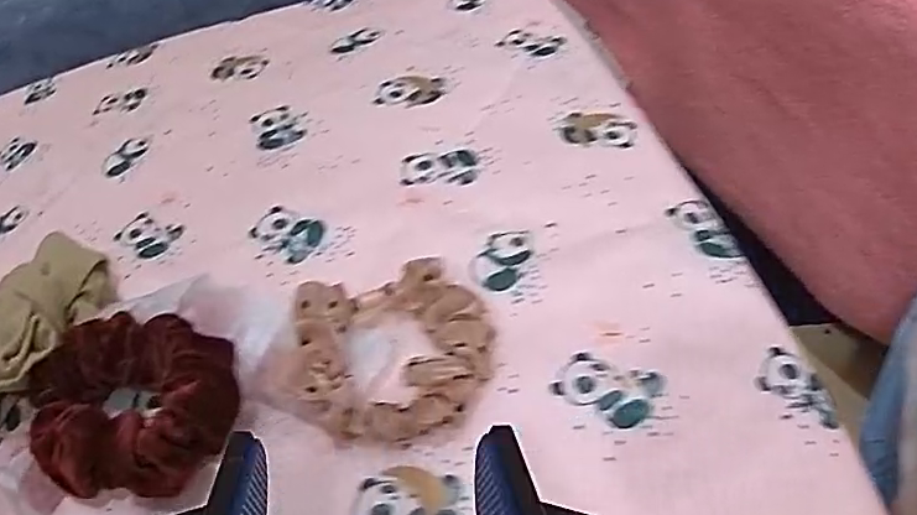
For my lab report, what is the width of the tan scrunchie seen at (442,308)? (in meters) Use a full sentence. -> The real-world width of the tan scrunchie seen at (442,308) is close to 0.073 meters.
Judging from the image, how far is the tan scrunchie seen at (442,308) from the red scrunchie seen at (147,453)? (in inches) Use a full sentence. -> Going straight from the tan scrunchie seen at (442,308) to the red scrunchie seen at (147,453) covers 4.4 inches.
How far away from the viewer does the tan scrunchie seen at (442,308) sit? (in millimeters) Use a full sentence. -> The distance between the lens and the tan scrunchie seen at (442,308) is 268 millimeters.
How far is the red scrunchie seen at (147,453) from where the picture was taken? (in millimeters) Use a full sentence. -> The estimated depth of the red scrunchie seen at (147,453) from the camera is 243 millimeters.
